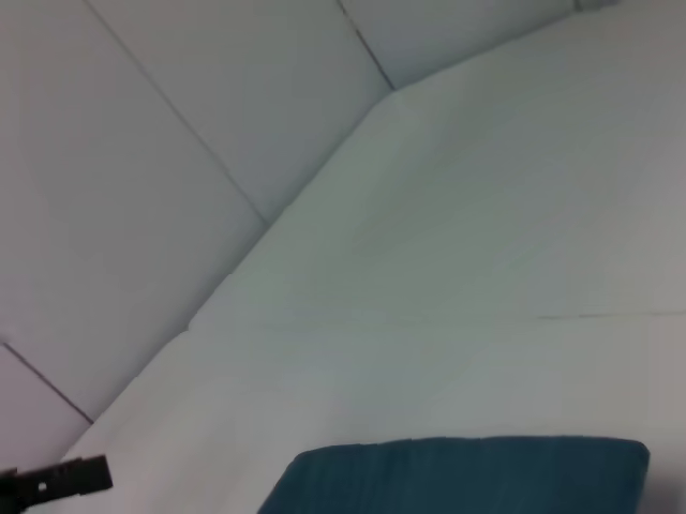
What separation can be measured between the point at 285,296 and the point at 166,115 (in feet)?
1.14

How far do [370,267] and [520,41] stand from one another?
1.614 feet

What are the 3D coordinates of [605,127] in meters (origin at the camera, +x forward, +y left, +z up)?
(0.621, -0.243, 0.125)

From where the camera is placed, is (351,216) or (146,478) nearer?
(146,478)

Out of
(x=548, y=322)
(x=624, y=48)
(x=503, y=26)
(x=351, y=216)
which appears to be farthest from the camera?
(x=503, y=26)

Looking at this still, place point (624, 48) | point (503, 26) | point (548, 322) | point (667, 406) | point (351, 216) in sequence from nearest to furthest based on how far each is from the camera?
point (667, 406)
point (548, 322)
point (624, 48)
point (351, 216)
point (503, 26)

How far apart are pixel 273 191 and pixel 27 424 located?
482 mm

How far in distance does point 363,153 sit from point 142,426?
1.705 feet

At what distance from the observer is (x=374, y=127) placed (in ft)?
3.57

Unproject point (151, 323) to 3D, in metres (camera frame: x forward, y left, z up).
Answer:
(0.905, 0.274, -0.090)

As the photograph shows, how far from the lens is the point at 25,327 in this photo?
0.80m

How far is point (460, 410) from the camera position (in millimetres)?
439

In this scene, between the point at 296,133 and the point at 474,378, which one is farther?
the point at 296,133

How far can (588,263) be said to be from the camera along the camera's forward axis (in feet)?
1.57

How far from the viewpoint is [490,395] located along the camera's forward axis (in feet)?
1.42

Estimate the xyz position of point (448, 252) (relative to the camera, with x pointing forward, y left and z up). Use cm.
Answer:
(61.5, -9.4, 0.7)

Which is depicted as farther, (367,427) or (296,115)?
(296,115)

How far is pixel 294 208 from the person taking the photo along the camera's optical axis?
1022mm

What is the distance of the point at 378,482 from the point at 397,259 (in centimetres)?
28.3

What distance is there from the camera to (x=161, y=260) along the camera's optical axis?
91.9 centimetres

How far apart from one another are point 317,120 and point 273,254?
306mm

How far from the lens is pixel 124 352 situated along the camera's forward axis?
880 mm

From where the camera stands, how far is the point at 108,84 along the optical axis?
882 mm
